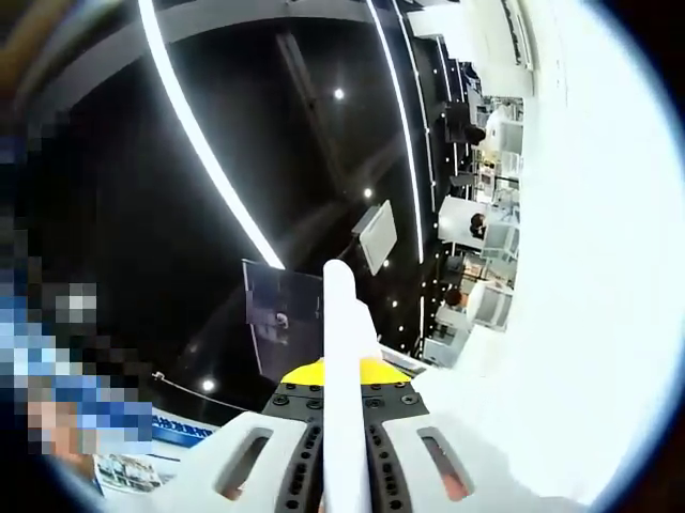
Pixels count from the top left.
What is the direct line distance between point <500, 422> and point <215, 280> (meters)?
2.37
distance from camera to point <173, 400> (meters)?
1.63
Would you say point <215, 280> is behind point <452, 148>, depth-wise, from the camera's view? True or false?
false
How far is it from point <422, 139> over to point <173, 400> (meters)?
6.25
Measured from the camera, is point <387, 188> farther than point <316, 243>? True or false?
true
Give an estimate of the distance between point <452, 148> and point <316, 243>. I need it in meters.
5.74
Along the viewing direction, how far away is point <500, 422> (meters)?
0.16
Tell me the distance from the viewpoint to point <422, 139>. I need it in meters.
4.30
